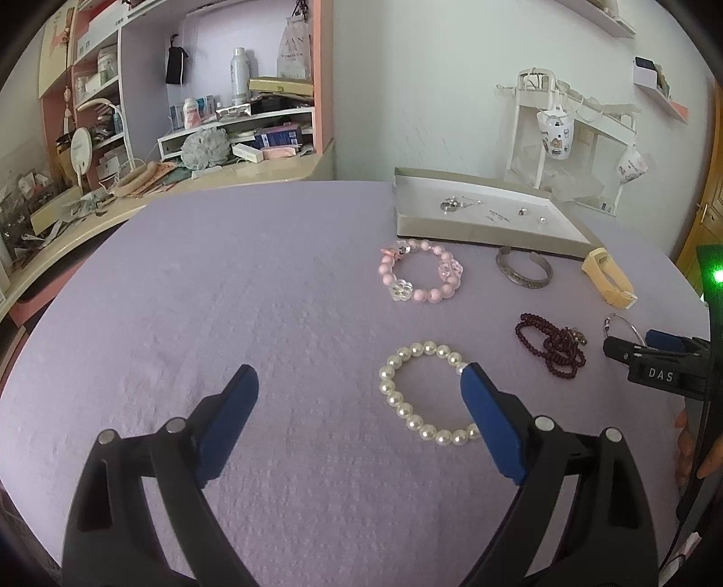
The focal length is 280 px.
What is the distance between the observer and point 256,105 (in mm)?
539

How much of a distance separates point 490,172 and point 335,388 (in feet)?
3.170

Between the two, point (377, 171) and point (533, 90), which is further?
point (377, 171)

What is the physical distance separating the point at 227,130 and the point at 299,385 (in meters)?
0.760

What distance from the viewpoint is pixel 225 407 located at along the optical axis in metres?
0.076

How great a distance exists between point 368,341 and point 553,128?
25.30 inches

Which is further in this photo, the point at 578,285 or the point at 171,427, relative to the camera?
the point at 578,285

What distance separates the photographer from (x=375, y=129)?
777 mm

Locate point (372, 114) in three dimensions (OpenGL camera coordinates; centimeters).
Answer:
(3.9, 56.8, -74.3)

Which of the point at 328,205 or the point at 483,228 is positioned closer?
the point at 483,228

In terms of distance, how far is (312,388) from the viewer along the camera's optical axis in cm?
16.3

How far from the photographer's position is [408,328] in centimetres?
20.1

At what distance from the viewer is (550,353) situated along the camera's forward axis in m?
0.175

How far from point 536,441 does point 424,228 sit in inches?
9.87

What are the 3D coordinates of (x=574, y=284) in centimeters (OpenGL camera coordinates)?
(24.0, 1.2, -24.4)

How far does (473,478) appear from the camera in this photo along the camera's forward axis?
119mm

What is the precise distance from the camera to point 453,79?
0.637 meters

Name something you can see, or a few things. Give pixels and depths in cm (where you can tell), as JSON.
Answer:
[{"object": "engraved silver cuff", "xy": [524, 269], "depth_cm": 26.0}, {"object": "white pearl bracelet", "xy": [392, 398]}, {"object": "grey shallow tray", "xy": [475, 233], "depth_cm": 27.8}, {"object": "pink bead bracelet", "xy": [445, 289]}, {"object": "yellow watch", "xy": [608, 280]}, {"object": "dark red bead string", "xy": [554, 346]}]
